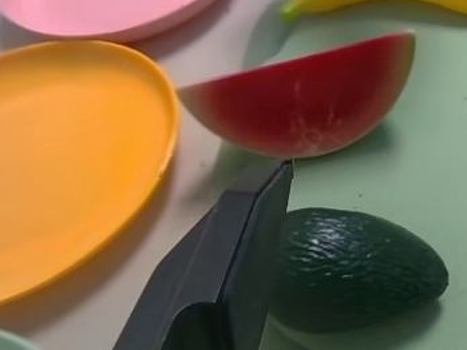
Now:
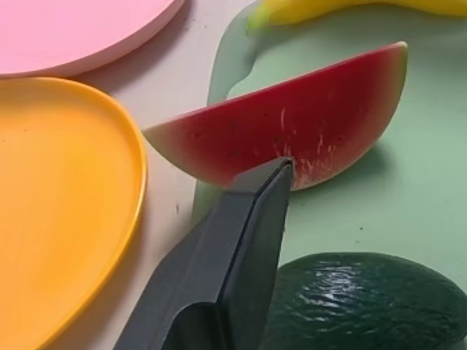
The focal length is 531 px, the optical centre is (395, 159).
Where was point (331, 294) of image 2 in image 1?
[316, 240]
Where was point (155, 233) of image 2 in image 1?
[181, 184]
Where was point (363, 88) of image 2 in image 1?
[371, 69]
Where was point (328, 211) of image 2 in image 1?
[334, 179]
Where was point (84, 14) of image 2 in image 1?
out of view
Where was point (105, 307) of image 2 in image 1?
[131, 244]
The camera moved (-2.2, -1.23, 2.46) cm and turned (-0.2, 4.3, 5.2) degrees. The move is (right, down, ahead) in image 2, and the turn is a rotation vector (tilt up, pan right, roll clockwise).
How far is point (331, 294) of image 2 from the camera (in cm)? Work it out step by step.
Match in image 1: (316, 240)
Lens distortion: small
Without the rotation = (316, 240) rotated by (0.2, -4.3, -5.2) degrees = (283, 248)
Parallax in x = 283 − 331 = -48 px
Pixels from centre = 283 − 395 = -112 px
Depth = (focal length × move right − pixels from centre × move ahead) / parallax = (531 × (-2.2) − (-112) × 2.46) / (-48) = (-1168.2 − (-275.52)) / (-48) = -892.68 / (-48) = 18.6 cm
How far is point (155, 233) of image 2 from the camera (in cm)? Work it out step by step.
Match in image 1: (181, 184)
Lens distortion: small
Without the rotation = (181, 184) rotated by (0.2, -4.3, -5.2) degrees = (136, 205)
Parallax in y = 205 − 233 = -28 px
Pixels from centre = 205 − 159 = 46 px
Depth = (focal length × move down − pixels from centre × move ahead) / parallax = (531 × (-1.23) − 46 × 2.46) / (-28) = (-653.13 − 113.16) / (-28) = -766.29 / (-28) = 27.4 cm
